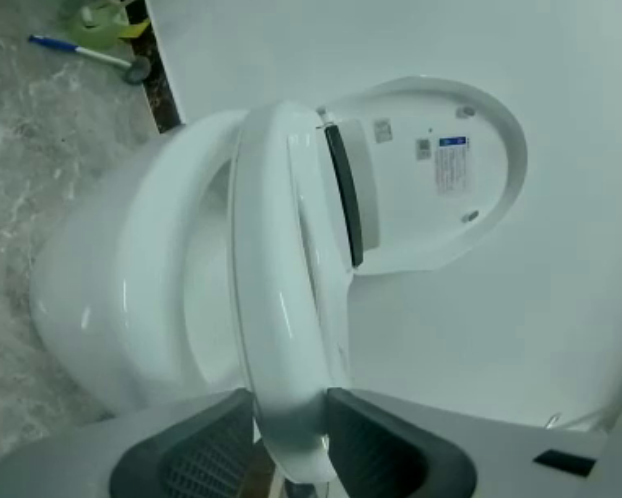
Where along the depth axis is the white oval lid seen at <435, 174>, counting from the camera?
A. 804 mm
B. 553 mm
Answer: B. 553 mm
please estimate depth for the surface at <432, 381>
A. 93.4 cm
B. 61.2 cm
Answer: A. 93.4 cm
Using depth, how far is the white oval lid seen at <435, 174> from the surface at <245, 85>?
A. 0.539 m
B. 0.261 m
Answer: A. 0.539 m
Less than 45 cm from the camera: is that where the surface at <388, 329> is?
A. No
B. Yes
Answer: A. No
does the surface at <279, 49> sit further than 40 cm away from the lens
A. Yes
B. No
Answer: A. Yes
